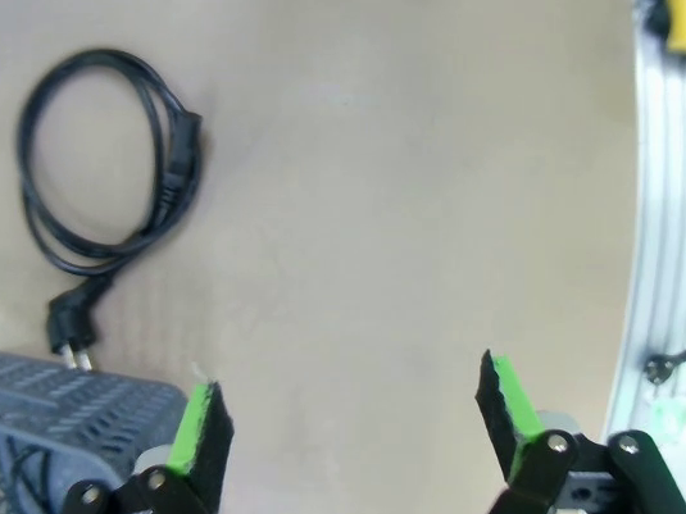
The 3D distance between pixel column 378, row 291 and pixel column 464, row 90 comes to 0.145 metres.
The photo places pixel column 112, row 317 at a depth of 0.304 metres.
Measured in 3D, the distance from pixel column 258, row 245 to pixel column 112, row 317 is 0.122 metres.
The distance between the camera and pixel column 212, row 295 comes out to 0.301 metres.
